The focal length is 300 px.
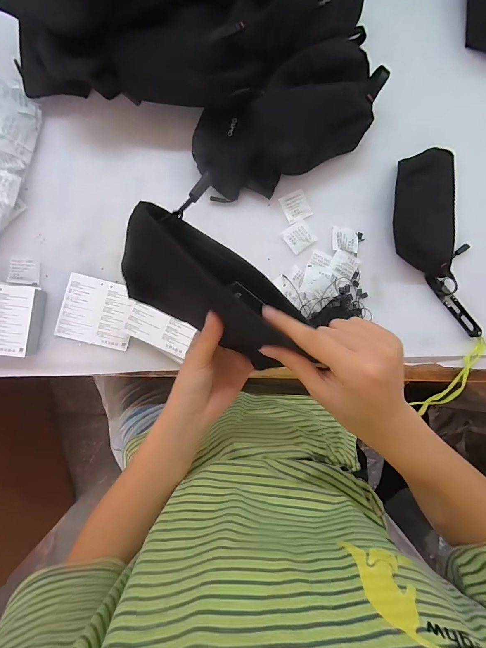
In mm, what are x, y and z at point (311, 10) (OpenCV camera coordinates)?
(87, -396, 377)

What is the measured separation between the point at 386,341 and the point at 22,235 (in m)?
0.48

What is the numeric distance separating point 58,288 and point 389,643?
0.49m

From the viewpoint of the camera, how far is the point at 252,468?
32.0 cm

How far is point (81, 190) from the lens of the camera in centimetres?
42.5

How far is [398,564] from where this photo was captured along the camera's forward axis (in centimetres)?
22.6

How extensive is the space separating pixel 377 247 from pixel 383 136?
17.3 cm

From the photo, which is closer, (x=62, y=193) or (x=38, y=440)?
(x=62, y=193)

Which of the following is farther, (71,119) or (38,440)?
(38,440)

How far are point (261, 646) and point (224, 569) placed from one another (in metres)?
0.05

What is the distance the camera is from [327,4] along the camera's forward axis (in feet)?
1.35

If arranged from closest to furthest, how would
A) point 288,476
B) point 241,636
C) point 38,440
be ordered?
point 241,636 → point 288,476 → point 38,440

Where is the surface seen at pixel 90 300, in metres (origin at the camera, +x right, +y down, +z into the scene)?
(-0.212, -0.032, 0.416)

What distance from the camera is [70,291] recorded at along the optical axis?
41.4 centimetres

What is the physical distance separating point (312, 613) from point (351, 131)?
54.3 cm

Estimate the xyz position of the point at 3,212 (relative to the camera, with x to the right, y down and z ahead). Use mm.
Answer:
(-312, -146, 390)

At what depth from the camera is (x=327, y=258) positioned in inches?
17.37

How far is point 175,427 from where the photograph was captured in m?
0.29

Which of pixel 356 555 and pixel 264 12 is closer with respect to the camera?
pixel 356 555

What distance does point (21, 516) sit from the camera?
1.07 meters

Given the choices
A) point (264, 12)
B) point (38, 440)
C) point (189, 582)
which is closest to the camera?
point (189, 582)

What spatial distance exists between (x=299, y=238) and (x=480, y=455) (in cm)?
89.4

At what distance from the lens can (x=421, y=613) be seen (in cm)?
19.2
